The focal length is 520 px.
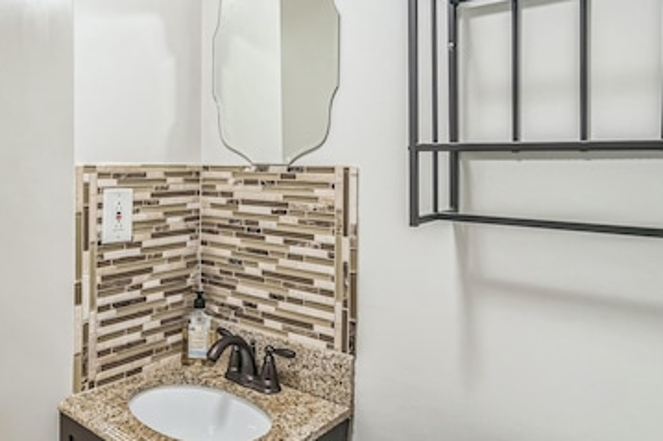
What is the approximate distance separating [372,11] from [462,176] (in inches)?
16.7

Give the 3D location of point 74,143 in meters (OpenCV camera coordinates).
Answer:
(-0.61, -0.18, 1.14)

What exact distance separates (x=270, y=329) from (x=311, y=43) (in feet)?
2.45

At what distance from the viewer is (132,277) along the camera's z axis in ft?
4.27

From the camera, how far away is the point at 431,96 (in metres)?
1.11

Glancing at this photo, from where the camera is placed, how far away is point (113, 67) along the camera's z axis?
1.20 meters

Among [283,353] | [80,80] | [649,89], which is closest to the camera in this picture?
[649,89]

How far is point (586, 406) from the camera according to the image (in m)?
1.03

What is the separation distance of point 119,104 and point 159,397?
2.45 feet

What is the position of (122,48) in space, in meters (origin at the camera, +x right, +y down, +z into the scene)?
(-0.54, -0.44, 1.22)

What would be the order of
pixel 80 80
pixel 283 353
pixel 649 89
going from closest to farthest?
1. pixel 649 89
2. pixel 80 80
3. pixel 283 353

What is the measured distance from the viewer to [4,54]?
51.5 inches

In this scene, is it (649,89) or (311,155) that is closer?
(649,89)

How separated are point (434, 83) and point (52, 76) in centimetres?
91

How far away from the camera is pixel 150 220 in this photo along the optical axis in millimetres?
1337

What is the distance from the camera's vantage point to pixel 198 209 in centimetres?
148

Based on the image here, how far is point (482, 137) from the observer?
3.54 feet

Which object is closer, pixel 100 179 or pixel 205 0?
pixel 100 179

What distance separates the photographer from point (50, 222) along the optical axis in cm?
122

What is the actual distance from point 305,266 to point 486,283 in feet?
1.40

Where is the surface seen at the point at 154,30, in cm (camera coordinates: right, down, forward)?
(-48, -52, 129)

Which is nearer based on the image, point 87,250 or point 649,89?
point 649,89

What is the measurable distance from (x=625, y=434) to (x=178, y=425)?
92 cm
